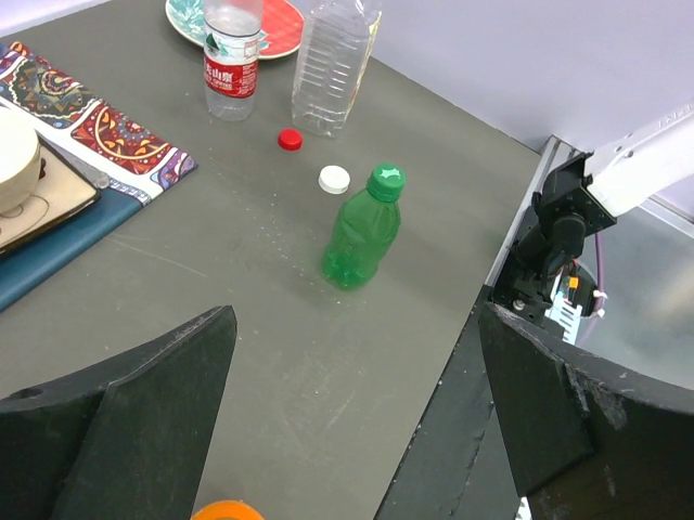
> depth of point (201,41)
Depth: 61.4cm.
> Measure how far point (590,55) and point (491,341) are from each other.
My estimate is 69.8cm.
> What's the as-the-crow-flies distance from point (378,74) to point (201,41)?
Somewhere around 29.0cm.
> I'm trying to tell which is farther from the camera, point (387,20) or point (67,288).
Point (387,20), by depth.
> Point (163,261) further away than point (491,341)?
Yes.
